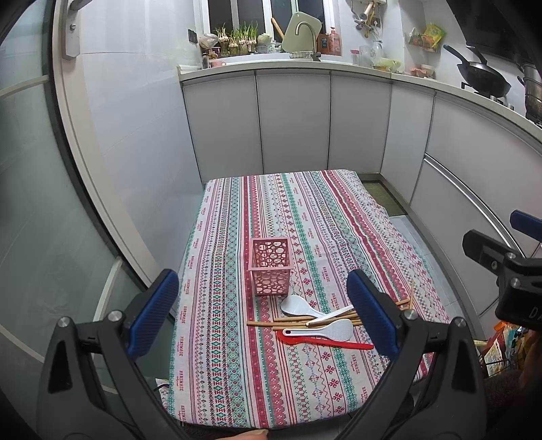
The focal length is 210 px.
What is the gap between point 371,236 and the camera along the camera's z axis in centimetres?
50.2

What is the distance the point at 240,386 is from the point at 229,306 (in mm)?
163

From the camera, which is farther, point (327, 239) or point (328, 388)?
point (327, 239)

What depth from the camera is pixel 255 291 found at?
386 millimetres

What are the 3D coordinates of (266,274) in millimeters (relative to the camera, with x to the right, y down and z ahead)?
(5, 97, 348)

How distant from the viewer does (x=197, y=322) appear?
34.8cm

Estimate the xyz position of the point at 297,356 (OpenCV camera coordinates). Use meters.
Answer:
(0.058, 0.234, 0.292)

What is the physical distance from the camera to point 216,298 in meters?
0.394

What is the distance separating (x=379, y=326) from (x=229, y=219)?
550 mm

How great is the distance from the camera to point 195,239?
1.768 feet

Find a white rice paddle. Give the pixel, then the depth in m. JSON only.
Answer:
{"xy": [334, 330], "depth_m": 0.319}

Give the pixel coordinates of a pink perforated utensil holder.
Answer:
(271, 266)

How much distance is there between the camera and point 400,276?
0.392 metres

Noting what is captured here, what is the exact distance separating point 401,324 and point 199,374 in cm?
34.1

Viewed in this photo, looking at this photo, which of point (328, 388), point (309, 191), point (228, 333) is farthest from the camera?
point (309, 191)

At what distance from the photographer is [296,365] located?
279 mm

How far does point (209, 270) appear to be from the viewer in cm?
44.9

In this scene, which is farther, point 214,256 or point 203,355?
point 214,256

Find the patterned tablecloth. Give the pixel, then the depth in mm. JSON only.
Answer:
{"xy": [237, 355], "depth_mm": 296}

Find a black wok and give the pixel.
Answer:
(481, 76)

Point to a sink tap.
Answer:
[314,42]

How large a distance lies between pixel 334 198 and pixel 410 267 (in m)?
0.335
